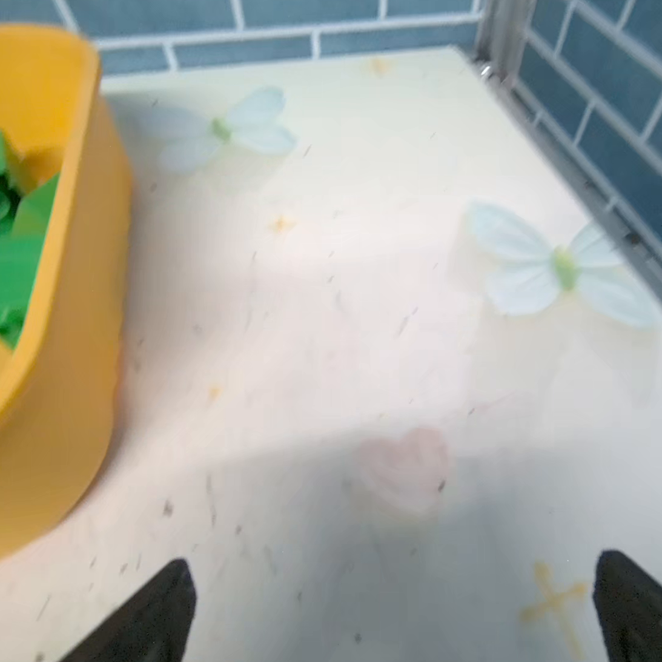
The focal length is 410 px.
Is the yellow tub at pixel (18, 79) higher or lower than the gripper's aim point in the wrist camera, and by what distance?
Up: 106 millimeters.
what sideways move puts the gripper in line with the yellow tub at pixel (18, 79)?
Left: 196 millimeters.
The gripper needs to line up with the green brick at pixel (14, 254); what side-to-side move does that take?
Left: 152 millimeters.
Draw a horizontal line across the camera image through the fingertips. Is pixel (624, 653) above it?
No.
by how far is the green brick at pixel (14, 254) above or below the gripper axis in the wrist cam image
Up: 41 millimeters.
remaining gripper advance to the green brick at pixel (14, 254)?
Around 105 millimeters.
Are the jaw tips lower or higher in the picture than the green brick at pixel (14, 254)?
Lower.
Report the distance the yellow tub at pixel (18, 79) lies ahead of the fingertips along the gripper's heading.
Around 197 millimeters.
